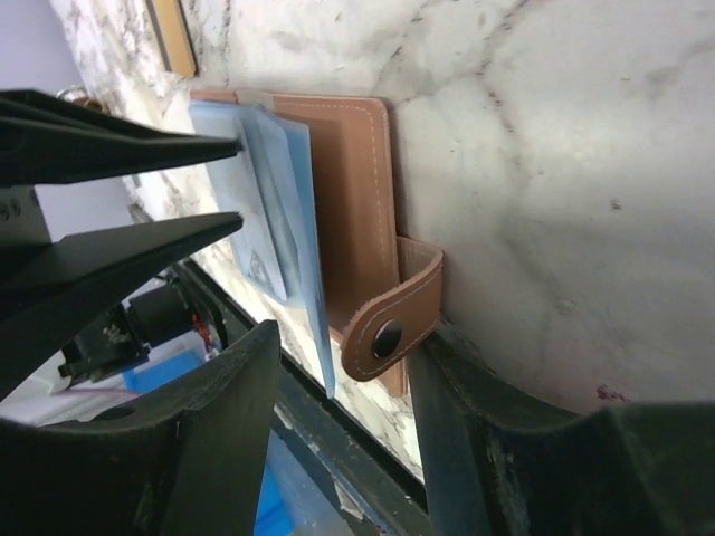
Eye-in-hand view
(1) Distance, please: fingertips to the tan card holder at pixel (381, 276). (in centimeters) Roughly is fine. Don't use digits.
Solution: Two centimetres.
